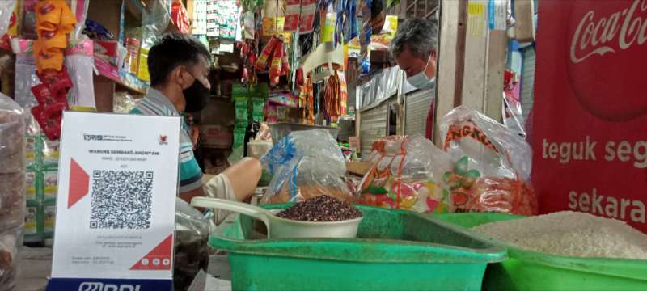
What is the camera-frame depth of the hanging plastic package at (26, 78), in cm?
163.0
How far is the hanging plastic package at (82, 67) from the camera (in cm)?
163.2
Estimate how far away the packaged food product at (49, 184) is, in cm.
147.4
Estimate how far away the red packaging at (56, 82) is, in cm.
153.0
